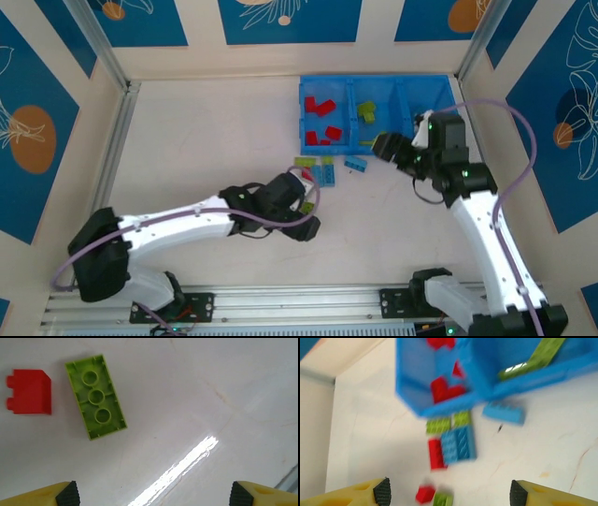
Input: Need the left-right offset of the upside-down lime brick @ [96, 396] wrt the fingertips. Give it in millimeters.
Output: Laterally, the upside-down lime brick @ [96, 396] lies away from the gripper tips by 46 millimeters to the left.
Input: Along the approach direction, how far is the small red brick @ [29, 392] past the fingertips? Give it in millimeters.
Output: Depth-wise, along the approach, the small red brick @ [29, 392] lies in front of the fingers by 68 millimeters.
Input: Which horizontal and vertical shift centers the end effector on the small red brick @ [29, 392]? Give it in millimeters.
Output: To face the small red brick @ [29, 392] head-on, the hand should translate 86 millimeters to the left and 22 millimeters up.
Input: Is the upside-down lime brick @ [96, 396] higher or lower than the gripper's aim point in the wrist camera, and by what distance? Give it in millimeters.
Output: In the tool frame, the up-or-down offset from the tool line to the upside-down lime brick @ [96, 396] is 9 millimeters up.
